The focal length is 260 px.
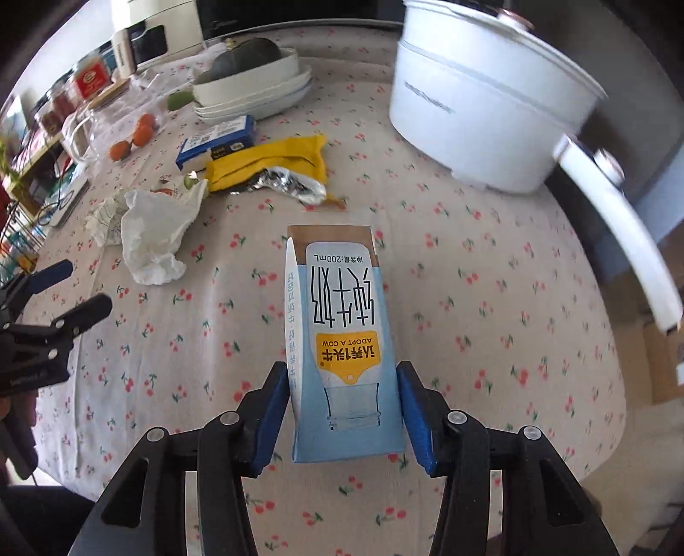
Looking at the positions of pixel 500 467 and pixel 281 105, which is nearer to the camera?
pixel 500 467

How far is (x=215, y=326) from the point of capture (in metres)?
0.164

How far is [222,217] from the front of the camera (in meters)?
0.206

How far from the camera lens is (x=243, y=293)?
173mm

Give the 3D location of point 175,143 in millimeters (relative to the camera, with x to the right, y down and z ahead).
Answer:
(-237, -221, 265)

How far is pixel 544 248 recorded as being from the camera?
0.209 m

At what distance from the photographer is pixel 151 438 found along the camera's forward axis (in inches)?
2.30

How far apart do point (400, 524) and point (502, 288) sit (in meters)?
0.187

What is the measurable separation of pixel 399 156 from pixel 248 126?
0.551 feet

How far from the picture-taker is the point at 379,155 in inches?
9.60

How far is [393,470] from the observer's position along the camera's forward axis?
129 mm

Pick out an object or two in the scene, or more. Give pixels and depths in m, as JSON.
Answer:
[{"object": "light-blue milk carton", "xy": [342, 325], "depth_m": 0.110}]

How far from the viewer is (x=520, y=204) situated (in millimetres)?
232

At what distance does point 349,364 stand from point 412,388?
0.027 m

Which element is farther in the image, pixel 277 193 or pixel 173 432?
pixel 277 193

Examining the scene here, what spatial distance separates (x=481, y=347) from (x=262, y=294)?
0.514ft

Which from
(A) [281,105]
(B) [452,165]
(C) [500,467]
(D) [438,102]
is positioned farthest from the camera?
(A) [281,105]

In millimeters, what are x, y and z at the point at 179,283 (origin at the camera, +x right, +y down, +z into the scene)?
(-134, -14, 185)
